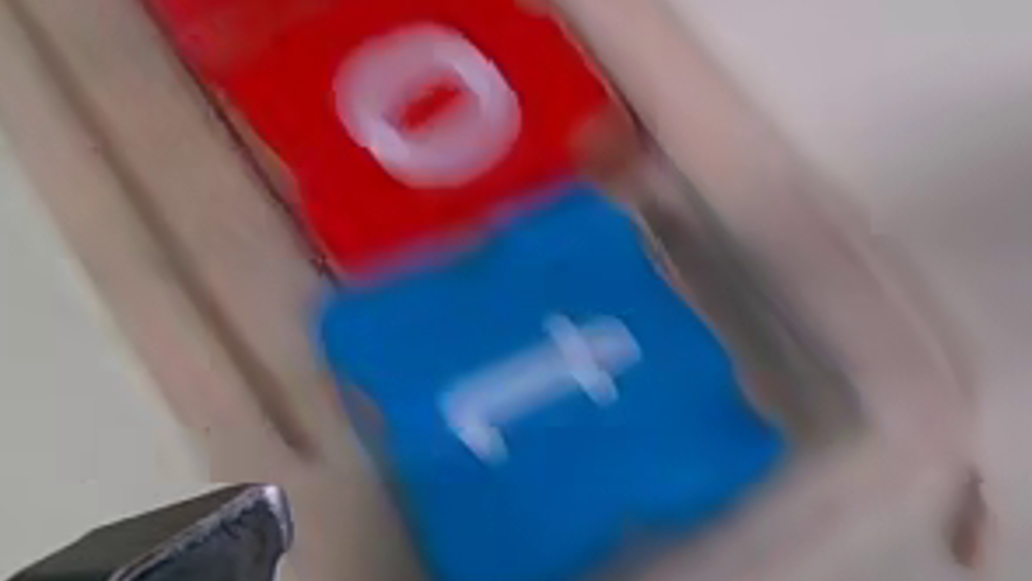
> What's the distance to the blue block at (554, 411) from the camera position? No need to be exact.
Around 12 cm
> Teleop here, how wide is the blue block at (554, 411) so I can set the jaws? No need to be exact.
Around 3 cm
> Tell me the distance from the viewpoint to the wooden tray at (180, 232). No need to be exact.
Around 14 cm
